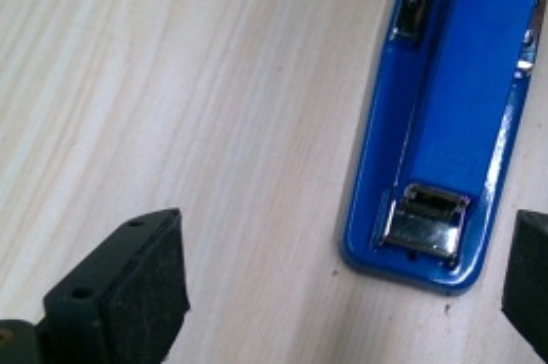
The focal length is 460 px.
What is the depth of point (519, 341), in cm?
15.8
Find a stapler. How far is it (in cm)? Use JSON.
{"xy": [443, 134], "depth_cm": 13.6}
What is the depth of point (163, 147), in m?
0.174
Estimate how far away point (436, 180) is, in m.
0.136
